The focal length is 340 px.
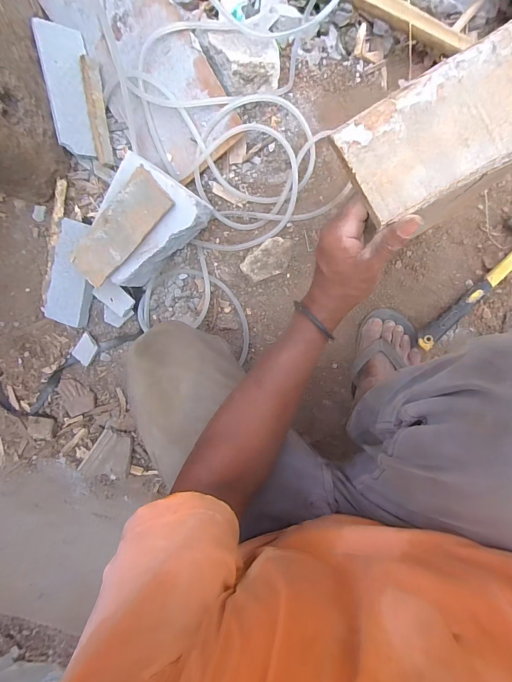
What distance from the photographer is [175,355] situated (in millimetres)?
440

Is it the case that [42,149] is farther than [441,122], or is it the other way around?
[42,149]

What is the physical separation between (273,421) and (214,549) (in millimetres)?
124

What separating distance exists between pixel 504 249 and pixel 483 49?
0.388 m

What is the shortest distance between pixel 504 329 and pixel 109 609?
0.631 meters

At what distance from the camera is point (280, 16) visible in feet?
2.043

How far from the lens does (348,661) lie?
176 millimetres

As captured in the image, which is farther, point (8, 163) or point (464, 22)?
point (464, 22)

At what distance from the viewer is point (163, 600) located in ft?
0.727

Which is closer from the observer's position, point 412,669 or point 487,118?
point 412,669

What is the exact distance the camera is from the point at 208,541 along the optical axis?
0.267 metres

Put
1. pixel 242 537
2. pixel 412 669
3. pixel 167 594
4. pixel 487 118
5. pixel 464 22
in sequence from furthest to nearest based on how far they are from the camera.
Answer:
1. pixel 464 22
2. pixel 242 537
3. pixel 487 118
4. pixel 167 594
5. pixel 412 669

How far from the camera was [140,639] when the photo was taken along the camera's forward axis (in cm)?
20.1

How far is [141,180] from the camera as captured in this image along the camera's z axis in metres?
0.523

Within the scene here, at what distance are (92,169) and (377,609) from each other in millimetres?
739

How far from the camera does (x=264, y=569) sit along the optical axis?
25.6 centimetres

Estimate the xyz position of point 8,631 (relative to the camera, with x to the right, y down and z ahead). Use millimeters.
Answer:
(-593, 695, 814)

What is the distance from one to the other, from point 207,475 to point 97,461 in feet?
1.803

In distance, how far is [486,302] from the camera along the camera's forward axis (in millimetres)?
557

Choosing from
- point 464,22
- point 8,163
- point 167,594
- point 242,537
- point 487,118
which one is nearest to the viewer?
point 167,594

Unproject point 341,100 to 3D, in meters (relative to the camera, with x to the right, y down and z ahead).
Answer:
(0.172, -0.484, 0.684)

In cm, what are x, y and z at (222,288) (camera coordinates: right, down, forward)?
(-6.2, -9.8, 63.5)

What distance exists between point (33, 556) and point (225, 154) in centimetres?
96.8
